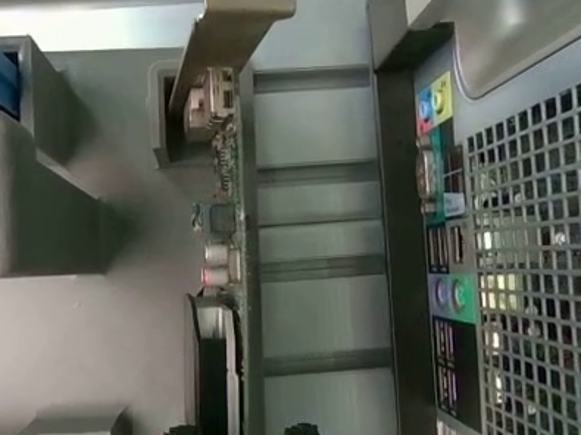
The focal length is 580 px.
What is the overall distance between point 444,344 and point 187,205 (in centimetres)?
11.3

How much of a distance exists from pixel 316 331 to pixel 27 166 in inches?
6.40

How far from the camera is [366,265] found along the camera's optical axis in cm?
24.7

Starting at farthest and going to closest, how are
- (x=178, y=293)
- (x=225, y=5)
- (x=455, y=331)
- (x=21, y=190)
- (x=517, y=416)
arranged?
(x=178, y=293)
(x=455, y=331)
(x=517, y=416)
(x=225, y=5)
(x=21, y=190)

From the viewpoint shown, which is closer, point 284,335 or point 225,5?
point 225,5

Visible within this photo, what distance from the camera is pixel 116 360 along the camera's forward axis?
22.7 cm

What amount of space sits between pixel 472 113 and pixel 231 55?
3.29 inches

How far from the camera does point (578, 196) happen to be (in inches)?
5.54

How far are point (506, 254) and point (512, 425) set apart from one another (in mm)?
51

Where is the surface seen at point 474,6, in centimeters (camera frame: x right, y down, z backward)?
(5.6, -6.5, -19.2)

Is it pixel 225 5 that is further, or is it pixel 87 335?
pixel 87 335

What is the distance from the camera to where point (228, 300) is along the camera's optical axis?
0.537ft

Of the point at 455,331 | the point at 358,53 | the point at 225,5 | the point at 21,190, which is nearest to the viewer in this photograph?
the point at 21,190

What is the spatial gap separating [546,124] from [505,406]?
8.4 cm

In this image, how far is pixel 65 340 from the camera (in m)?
0.22

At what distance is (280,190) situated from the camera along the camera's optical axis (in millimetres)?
246

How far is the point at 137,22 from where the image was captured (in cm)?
24.4

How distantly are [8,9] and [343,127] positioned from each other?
0.15m

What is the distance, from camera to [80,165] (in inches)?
9.06

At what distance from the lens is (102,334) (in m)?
0.23

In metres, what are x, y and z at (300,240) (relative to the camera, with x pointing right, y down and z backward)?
(0.004, 0.010, -0.245)

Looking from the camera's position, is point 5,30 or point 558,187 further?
point 5,30

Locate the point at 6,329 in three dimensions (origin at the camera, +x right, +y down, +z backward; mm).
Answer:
(-115, 45, -220)
